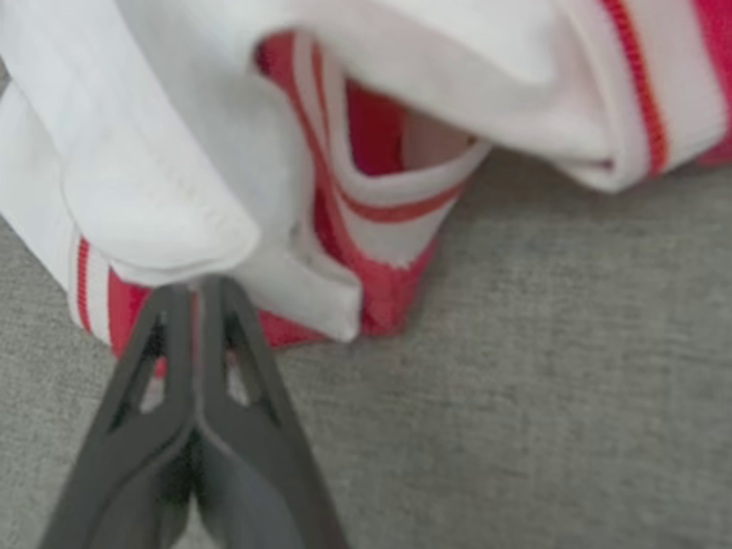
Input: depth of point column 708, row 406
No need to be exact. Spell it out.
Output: One hundred two millimetres
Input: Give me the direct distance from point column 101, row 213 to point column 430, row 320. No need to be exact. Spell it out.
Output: Forty-seven millimetres
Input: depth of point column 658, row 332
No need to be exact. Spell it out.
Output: One hundred five millimetres
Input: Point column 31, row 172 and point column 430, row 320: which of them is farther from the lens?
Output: Point column 31, row 172
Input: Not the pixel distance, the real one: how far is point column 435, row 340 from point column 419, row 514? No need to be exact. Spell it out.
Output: Twenty-two millimetres
